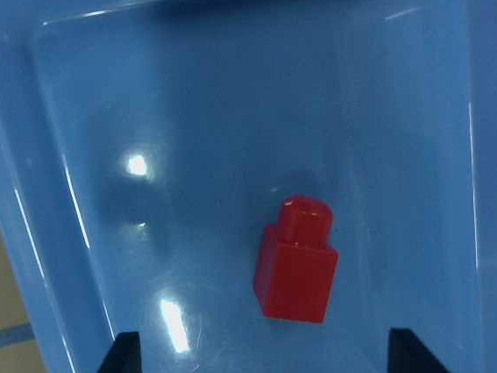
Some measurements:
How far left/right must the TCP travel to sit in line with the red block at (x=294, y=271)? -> Right by 1.8 cm.
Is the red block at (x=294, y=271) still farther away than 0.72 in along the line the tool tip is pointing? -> Yep.
